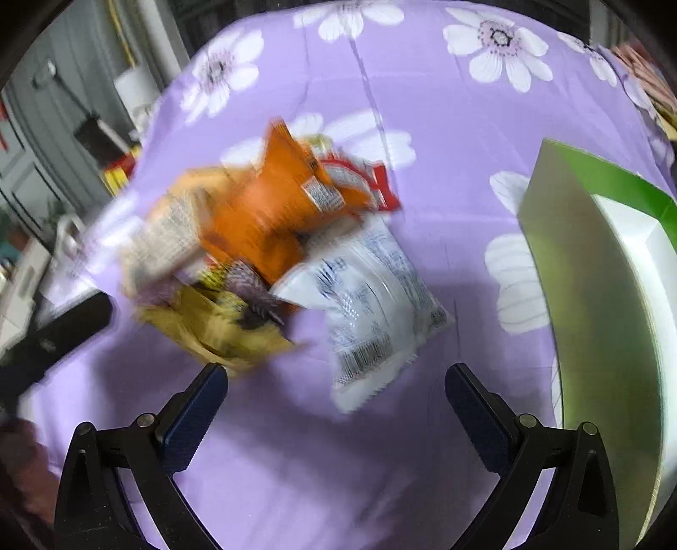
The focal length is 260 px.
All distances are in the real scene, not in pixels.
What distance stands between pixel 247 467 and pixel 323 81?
20.49 inches

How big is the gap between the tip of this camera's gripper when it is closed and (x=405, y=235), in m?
0.093

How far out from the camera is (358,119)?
0.889 ft

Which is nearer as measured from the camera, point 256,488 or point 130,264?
point 256,488

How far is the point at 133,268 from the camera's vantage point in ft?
0.565

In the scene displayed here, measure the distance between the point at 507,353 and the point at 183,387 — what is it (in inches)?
7.49

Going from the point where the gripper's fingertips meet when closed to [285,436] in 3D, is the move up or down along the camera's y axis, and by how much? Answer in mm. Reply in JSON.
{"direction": "down", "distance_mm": 36}

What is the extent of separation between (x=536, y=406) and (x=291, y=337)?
14.2 cm

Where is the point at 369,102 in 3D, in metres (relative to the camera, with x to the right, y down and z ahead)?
(0.045, -0.261, 0.294)

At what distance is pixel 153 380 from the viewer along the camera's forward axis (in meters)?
0.139

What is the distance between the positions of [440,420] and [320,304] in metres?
0.080

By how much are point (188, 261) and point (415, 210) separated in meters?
0.175

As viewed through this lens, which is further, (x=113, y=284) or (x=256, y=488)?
(x=113, y=284)

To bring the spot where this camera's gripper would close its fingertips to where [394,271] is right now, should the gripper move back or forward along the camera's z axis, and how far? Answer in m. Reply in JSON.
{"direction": "back", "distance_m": 0.019}

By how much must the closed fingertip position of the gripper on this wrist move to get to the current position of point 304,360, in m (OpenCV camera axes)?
(-0.018, 0.001, 0.005)

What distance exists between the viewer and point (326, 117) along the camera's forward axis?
0.285m

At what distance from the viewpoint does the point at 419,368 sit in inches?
4.84

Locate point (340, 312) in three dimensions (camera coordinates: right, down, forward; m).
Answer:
(0.002, 0.009, 0.107)

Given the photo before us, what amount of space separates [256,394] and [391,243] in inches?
4.11

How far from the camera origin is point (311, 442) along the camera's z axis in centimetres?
11.1

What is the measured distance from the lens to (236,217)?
4.50 inches

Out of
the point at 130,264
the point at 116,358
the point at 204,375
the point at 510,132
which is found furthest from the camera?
the point at 510,132

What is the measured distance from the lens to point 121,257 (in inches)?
7.05

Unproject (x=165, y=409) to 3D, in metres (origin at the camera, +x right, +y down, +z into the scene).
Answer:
(-0.056, 0.039, 0.065)

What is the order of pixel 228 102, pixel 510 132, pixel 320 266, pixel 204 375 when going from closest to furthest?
pixel 204 375, pixel 320 266, pixel 510 132, pixel 228 102

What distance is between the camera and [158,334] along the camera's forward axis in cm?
15.9

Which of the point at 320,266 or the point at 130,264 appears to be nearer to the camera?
the point at 320,266
